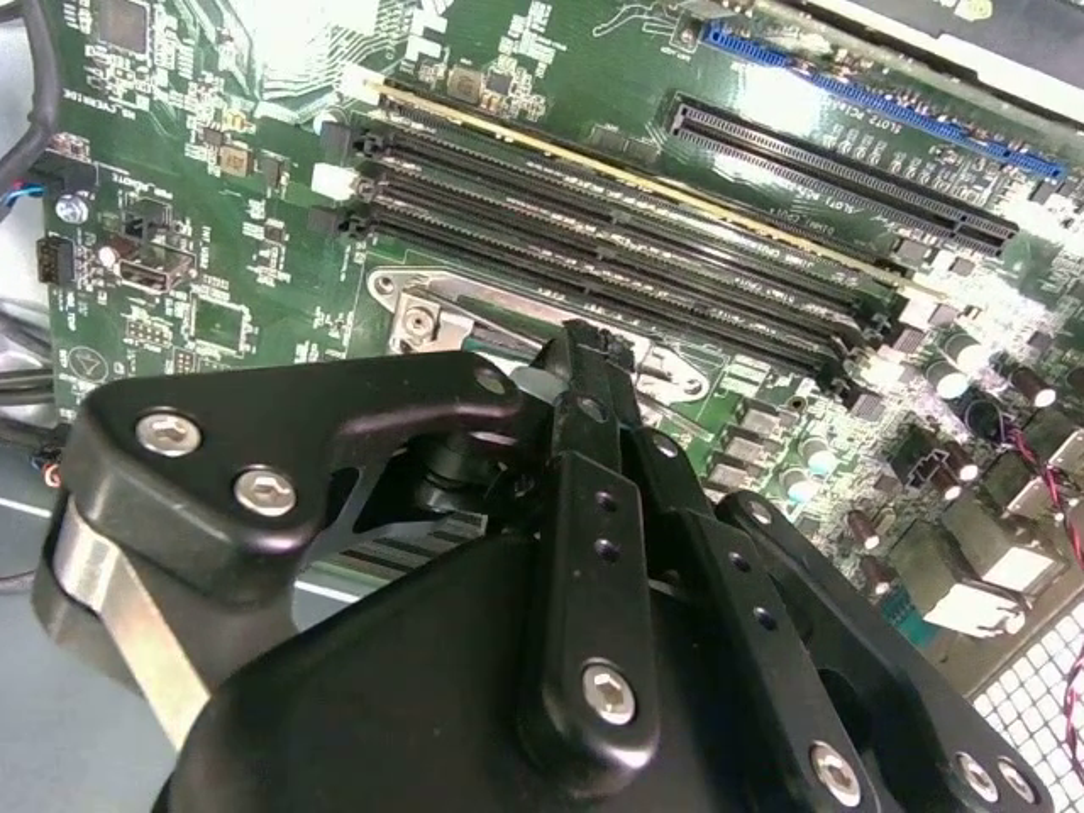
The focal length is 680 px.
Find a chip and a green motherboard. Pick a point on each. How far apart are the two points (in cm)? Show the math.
Chip: at (132, 26), depth: about 15.9 cm
Green motherboard: at (322, 178), depth: about 15.7 cm
Gap in the image plane: about 6.0 cm
Depth gap = 15.9 - 15.7 = 0.2 cm
Straight-line distance = sqrt(gap in the image plane^2 + depth gap^2) = sqrt(6.0^2 + 0.2^2) = 6.0 cm
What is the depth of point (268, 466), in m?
0.072
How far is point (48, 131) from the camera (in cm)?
15.9
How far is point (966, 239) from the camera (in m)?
0.163
